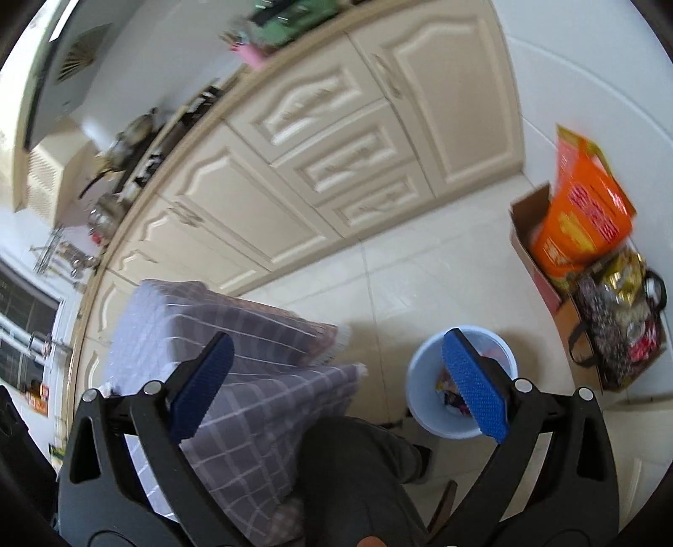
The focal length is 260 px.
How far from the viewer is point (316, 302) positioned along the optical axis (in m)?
1.101

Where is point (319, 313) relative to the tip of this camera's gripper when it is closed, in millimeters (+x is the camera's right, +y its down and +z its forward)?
(-79, 186, 939)

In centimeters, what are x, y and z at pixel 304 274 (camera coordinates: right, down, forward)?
(-15.7, 6.6, 121.7)

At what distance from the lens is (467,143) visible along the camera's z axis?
71.7 centimetres

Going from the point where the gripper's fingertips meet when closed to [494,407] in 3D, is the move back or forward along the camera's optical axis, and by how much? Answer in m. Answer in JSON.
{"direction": "back", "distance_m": 0.067}

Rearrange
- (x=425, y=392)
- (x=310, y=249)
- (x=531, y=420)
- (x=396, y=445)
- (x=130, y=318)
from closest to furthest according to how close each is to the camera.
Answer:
(x=531, y=420) < (x=396, y=445) < (x=130, y=318) < (x=425, y=392) < (x=310, y=249)

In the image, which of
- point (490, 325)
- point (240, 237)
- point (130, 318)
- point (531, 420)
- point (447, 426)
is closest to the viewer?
point (531, 420)

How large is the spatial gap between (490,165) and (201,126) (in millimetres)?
975

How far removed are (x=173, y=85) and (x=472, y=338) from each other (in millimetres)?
1570

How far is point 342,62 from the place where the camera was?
1.661ft

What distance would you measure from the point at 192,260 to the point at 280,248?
17.38 inches

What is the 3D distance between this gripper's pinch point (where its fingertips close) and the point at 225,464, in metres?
0.219

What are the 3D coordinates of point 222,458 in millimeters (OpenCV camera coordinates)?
(-118, 203, 188)

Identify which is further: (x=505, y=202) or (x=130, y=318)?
(x=505, y=202)

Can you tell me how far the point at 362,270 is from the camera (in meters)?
1.053

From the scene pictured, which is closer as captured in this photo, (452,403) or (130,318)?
(130,318)

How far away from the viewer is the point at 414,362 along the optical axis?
53.1 cm

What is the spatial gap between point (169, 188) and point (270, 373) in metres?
0.756

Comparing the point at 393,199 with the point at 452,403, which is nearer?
the point at 452,403

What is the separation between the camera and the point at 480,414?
0.230 ft

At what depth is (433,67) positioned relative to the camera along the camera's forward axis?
51.0 centimetres

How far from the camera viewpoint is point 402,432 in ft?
2.200

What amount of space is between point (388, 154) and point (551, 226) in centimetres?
53.1

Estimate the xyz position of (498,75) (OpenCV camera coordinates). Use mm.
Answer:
(468, -538, 499)

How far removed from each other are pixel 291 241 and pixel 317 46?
75.1cm

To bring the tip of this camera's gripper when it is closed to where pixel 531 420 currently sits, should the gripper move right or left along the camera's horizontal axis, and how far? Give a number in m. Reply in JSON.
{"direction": "right", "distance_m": 0.055}

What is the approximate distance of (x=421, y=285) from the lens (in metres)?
0.888
